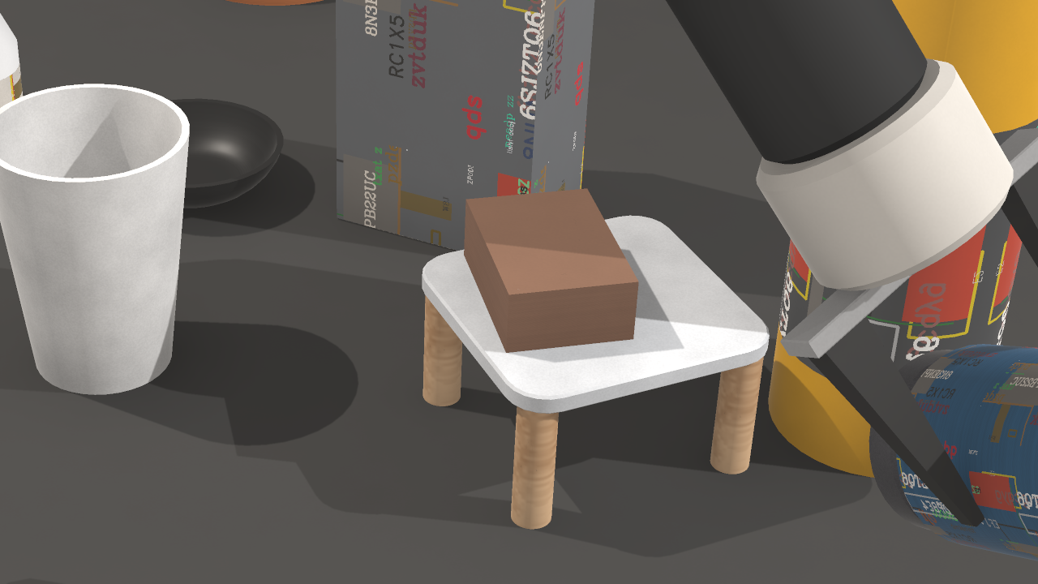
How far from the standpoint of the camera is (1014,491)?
56.6 centimetres

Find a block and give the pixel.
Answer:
(549, 270)

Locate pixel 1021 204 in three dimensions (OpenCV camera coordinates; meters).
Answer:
(0.147, -0.026, 0.587)

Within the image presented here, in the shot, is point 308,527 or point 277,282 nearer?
point 308,527

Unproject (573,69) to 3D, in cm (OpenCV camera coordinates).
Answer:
(2.5, -10.0, 90.3)

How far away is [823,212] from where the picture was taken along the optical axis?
1.799 feet

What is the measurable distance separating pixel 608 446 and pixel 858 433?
9.9cm

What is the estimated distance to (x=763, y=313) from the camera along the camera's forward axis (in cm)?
89.2

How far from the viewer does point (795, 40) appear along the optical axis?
532 millimetres

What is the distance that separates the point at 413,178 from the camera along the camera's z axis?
0.914 m

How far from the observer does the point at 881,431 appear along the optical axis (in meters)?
0.574

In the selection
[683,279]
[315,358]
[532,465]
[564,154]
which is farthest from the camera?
[564,154]

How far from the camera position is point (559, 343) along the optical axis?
75.1 centimetres

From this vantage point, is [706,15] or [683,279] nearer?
[706,15]

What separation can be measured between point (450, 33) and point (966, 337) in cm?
25.9

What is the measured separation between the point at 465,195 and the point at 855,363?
37.0 cm

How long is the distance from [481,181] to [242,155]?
0.466 feet

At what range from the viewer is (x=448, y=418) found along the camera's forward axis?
81.6 cm
